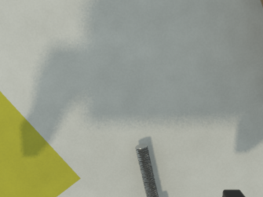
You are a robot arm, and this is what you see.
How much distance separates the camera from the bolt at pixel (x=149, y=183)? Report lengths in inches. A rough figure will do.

Around 7 in.

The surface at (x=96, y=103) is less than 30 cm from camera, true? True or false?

True.

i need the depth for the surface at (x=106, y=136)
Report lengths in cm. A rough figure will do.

Around 17 cm.

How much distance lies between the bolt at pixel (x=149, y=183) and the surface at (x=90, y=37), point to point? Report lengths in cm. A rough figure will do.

Around 7 cm.

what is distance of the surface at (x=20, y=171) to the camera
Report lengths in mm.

Around 173 mm.

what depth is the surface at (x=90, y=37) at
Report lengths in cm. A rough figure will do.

Around 16 cm.

